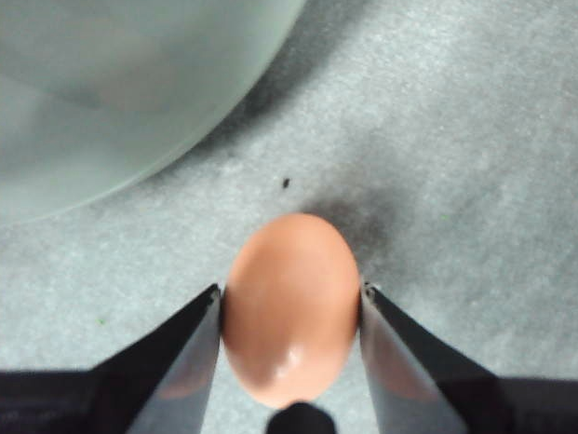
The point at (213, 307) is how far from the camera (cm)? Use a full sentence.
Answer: In camera coordinates, the point at (213, 307) has a depth of 11.5 cm.
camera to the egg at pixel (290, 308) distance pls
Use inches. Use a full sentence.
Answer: The distance between the lens and the egg at pixel (290, 308) is 4.4 in.
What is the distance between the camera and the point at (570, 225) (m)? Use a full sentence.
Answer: From where the picture was taken, the point at (570, 225) is about 0.136 m away.
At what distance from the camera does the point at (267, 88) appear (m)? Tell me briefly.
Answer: The depth of the point at (267, 88) is 0.156 m.
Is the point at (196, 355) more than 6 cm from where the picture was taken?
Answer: Yes
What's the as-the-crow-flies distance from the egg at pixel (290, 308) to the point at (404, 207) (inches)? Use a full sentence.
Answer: The direct distance between the egg at pixel (290, 308) and the point at (404, 207) works out to 2.4 in.
